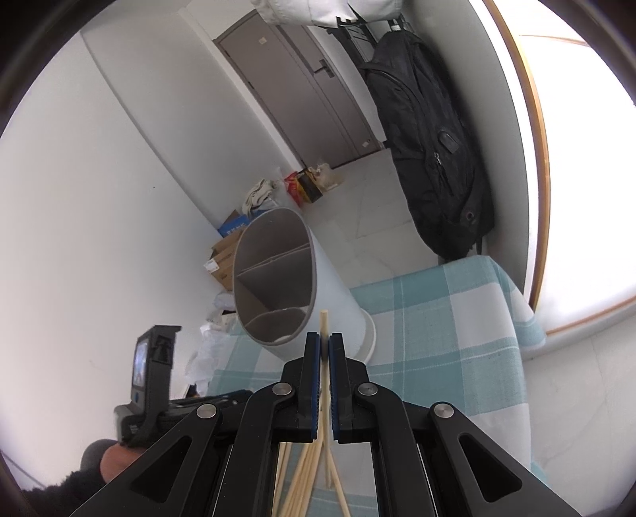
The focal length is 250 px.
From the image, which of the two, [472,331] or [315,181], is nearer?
[472,331]

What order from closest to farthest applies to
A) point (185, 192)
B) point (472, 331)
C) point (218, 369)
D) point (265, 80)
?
point (472, 331) → point (218, 369) → point (185, 192) → point (265, 80)

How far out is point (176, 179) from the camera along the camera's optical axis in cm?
115.3

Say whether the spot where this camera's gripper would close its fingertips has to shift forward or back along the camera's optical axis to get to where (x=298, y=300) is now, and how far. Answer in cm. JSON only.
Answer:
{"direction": "forward", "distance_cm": 13.2}

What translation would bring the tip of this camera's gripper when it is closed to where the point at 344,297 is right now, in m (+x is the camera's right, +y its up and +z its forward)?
(0.017, 0.016, 0.105)

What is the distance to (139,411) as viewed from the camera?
0.452 feet

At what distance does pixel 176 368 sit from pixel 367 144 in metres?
2.40

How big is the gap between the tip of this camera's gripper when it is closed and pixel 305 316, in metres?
0.07

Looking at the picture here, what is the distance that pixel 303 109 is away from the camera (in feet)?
6.53

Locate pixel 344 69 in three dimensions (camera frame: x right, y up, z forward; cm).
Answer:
(16.9, 186.1, 161.6)

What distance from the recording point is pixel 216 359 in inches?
35.55

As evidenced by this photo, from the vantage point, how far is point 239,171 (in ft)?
5.47

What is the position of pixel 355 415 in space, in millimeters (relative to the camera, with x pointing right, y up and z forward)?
(10, -43, 68)

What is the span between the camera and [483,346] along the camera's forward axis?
0.654 feet

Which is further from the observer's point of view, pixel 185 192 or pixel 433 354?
pixel 185 192

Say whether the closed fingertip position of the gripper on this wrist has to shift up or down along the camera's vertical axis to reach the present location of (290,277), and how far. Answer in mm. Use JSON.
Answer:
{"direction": "up", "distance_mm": 35}

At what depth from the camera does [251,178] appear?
179.5 centimetres

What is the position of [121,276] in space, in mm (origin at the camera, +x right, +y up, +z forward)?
(-887, -2, 792)

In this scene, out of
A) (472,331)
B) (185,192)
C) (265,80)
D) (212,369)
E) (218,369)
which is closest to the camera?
(472,331)

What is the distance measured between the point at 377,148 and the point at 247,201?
1.47 meters

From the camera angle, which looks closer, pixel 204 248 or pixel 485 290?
pixel 485 290

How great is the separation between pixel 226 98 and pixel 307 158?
107.2 centimetres

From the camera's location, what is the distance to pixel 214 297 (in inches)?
48.77

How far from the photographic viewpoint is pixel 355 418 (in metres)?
0.07

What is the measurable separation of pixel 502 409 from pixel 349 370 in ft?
0.57

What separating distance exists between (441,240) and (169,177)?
4.478 ft

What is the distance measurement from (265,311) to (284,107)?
244.4cm
